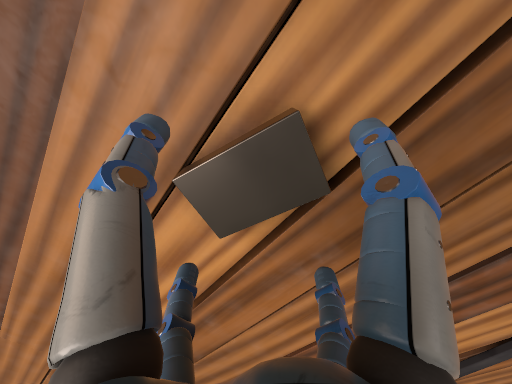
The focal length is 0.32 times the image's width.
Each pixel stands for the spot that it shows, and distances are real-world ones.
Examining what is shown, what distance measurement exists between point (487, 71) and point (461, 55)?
2.7 cm

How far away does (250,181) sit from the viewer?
0.608 ft

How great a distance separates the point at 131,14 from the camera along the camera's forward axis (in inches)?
5.89

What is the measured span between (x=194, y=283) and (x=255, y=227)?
0.120 metres

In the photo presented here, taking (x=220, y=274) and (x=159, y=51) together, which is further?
(x=220, y=274)

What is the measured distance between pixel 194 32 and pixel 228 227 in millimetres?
186

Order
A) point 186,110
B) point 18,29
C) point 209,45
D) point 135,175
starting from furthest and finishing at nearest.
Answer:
point 18,29 > point 186,110 > point 209,45 > point 135,175

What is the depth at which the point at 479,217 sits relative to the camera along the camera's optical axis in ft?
0.788

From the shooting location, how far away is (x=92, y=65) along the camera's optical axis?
0.167 metres

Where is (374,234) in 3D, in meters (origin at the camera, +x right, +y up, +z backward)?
(0.034, -0.012, -0.052)

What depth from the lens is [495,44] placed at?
6.24 inches

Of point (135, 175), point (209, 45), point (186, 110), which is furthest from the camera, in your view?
point (186, 110)

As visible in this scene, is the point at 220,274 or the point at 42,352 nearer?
the point at 220,274

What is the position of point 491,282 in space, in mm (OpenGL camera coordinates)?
(375, -144, -292)

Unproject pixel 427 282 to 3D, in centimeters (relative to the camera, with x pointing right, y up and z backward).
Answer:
(3.7, -1.9, -3.9)

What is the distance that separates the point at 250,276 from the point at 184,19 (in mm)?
321

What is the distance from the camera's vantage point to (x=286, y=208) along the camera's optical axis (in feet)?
0.655

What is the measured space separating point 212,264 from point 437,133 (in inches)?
12.95

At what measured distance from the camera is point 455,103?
0.174 meters

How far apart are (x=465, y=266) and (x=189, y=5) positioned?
1.574ft

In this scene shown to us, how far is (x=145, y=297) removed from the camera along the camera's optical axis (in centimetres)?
4.3

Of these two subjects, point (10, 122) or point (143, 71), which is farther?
point (10, 122)

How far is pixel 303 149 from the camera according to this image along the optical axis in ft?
0.553
